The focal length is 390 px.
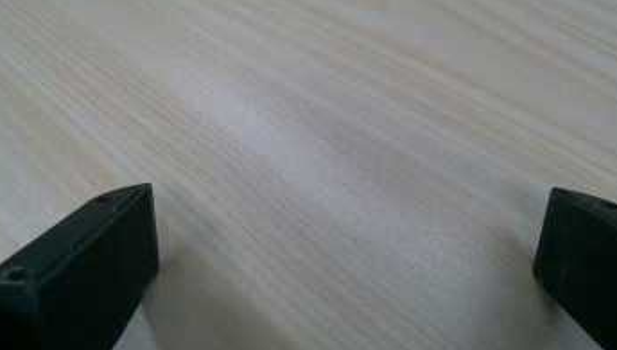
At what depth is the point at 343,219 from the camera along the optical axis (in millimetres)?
103

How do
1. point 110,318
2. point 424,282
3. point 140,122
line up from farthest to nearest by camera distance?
point 140,122 → point 424,282 → point 110,318

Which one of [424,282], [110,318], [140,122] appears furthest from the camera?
[140,122]

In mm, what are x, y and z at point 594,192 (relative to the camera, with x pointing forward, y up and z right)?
(107, -5, 78)

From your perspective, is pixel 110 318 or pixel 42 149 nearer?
pixel 110 318

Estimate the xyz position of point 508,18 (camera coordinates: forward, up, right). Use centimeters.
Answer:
(13.5, 5.5, 7.0)

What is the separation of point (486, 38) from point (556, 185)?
0.181 feet

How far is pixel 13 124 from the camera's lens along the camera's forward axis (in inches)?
4.56

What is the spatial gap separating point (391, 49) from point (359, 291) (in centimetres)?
7.9

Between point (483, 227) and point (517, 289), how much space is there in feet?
0.055

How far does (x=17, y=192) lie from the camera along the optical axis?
0.106 m

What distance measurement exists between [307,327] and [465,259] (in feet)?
0.140

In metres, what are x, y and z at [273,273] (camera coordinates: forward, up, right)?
(0.097, -0.024, -0.009)

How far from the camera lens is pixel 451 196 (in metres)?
0.106

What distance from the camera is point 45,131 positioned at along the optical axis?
4.51 inches

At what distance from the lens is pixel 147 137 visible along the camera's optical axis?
4.48 inches

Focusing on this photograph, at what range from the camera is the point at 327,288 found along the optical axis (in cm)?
9.5

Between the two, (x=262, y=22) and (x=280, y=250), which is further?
(x=262, y=22)

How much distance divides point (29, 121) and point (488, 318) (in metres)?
0.139

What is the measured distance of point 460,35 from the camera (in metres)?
0.132

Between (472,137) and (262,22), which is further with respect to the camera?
(262,22)

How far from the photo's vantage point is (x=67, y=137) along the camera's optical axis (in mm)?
114
